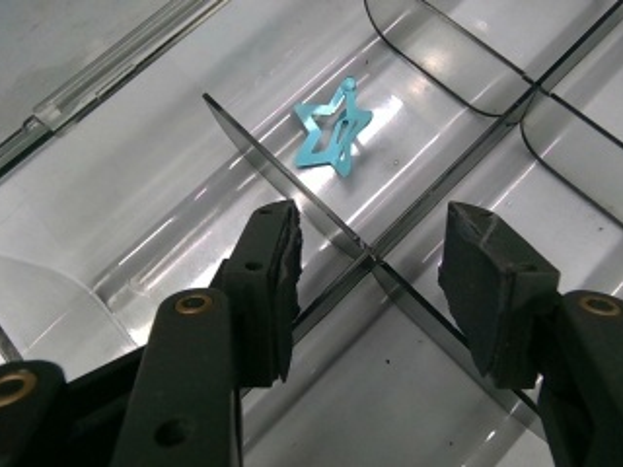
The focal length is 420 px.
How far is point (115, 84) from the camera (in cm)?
8.9
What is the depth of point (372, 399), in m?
0.107
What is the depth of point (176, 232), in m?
0.123
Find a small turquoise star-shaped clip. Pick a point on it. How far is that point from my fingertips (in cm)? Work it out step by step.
Where the fingertips would meet: pixel (381, 258), depth ≈ 11.2 cm
Small turquoise star-shaped clip: pixel (355, 117), depth ≈ 12.6 cm
Ahead = object depth − fingertip depth = 12.6 − 11.2 = 1.4 cm
Right of the fingertips ≈ -0.6 cm
Down from the fingertips ≈ -4.1 cm
Straight-line distance = √(ahead² + right² + down²) = √(1.4² + (-0.6)² + (-4.1)²) = 4.4 cm
